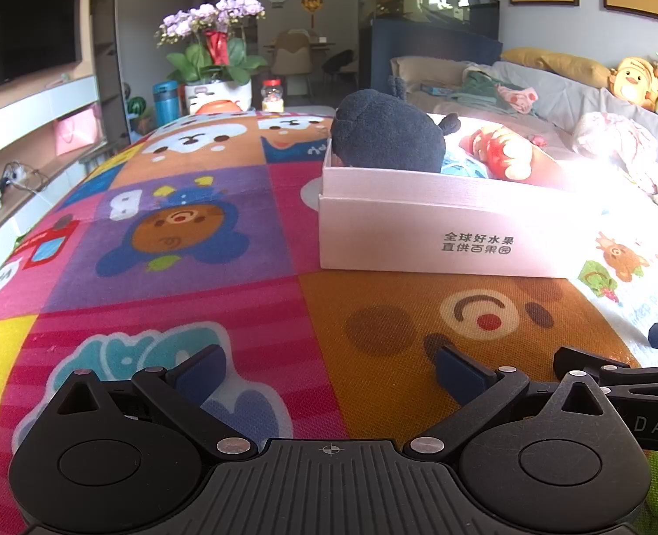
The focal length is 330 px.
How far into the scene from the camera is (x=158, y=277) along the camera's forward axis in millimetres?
202

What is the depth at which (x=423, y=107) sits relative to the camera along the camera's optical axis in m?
1.489

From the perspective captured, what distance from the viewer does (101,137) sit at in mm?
1769

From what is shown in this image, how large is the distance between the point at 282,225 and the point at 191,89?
104.9cm

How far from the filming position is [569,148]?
2.908 ft

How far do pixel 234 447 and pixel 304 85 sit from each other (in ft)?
13.451

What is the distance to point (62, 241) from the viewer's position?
24.1cm

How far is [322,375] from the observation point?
147 millimetres

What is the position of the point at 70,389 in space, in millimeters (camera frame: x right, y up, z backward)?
(-74, -35, -67)

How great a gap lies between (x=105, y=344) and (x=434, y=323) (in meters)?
0.187

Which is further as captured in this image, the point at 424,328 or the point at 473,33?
the point at 473,33

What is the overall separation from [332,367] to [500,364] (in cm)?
8.6

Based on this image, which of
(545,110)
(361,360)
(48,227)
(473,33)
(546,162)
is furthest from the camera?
(473,33)

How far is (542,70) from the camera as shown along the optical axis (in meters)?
1.248

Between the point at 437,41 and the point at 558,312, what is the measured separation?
2.203m

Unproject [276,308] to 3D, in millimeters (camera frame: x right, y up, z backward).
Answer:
(-30, -23, -182)

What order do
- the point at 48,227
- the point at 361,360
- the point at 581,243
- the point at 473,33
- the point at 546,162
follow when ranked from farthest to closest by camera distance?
the point at 473,33
the point at 48,227
the point at 546,162
the point at 581,243
the point at 361,360

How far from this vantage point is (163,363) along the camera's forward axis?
0.485ft

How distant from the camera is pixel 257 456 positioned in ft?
0.190

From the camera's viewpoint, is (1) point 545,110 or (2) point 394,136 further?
(1) point 545,110

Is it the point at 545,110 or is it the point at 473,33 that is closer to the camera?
the point at 545,110

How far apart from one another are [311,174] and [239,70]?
89.6 centimetres

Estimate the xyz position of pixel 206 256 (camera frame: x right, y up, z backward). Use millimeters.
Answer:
(-87, 8, -221)
